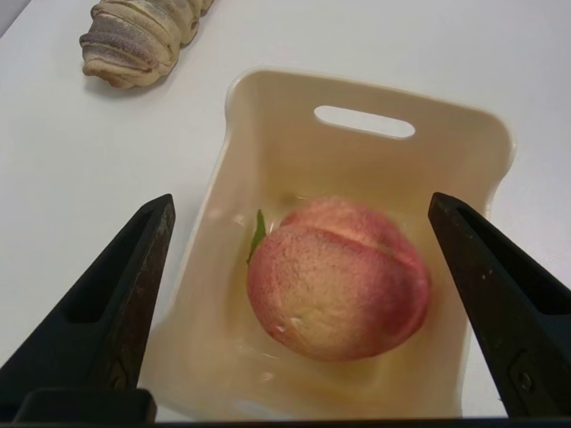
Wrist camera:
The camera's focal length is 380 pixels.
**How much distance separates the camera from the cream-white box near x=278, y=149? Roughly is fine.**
roughly 192 millimeters

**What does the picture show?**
A wrist or gripper camera looks down at a peach in a cream container on a white surface, with a brown and cream roll nearby.

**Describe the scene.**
A red and yellow peach with a bit of green beside it sits in a cream-coloured container on a white surface. A striped, bread-like roll lies near the top left. Dark gripper fingers come in from both sides of the view.

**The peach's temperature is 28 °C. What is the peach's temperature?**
The peach's temperature is 28 °C.

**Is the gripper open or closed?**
It is open.

